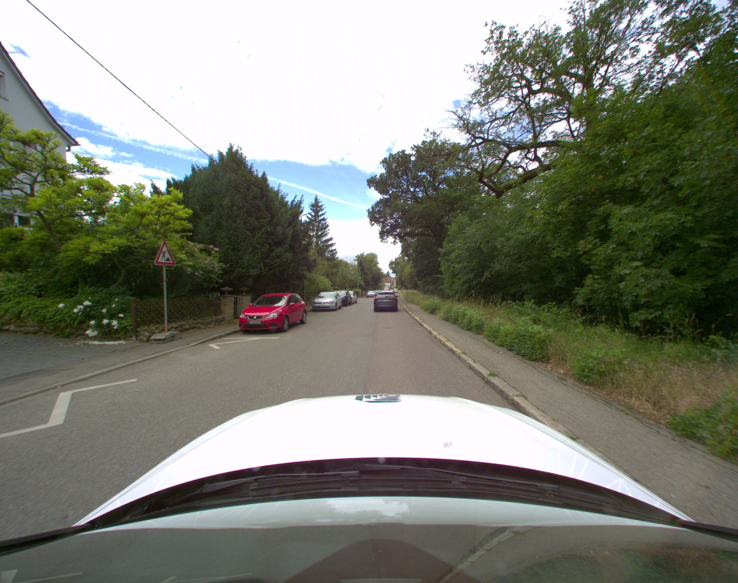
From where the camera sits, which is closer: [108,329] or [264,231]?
[108,329]

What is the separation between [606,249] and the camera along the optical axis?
654 cm

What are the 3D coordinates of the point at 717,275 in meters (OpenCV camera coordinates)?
(5.63, -0.24, 4.53)

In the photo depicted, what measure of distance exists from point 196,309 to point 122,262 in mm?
2759

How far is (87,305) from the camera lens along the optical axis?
7.67m

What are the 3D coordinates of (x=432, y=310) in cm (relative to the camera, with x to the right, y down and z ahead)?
(355, 124, 1678)

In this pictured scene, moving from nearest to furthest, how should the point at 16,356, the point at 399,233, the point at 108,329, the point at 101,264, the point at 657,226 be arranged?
the point at 657,226
the point at 16,356
the point at 108,329
the point at 101,264
the point at 399,233

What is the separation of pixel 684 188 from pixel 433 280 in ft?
95.9

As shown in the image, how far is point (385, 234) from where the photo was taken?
36.6 metres

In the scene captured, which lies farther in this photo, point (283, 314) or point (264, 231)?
point (264, 231)

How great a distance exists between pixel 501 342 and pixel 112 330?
10.7 m

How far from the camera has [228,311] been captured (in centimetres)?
1223

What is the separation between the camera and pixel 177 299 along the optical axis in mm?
9860

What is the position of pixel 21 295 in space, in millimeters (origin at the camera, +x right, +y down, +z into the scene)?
(-10736, 170, 8409)

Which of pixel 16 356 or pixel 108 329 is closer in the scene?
pixel 16 356

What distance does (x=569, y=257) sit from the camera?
388 inches

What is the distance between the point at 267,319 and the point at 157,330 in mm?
3117

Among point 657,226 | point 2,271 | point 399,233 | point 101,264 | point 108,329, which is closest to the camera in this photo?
point 657,226

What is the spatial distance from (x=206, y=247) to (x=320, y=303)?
9980 mm

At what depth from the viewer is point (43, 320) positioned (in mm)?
8094

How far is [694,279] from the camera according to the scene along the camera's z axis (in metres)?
4.90

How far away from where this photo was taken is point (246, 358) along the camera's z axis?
619cm

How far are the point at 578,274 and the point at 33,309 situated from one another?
1705cm
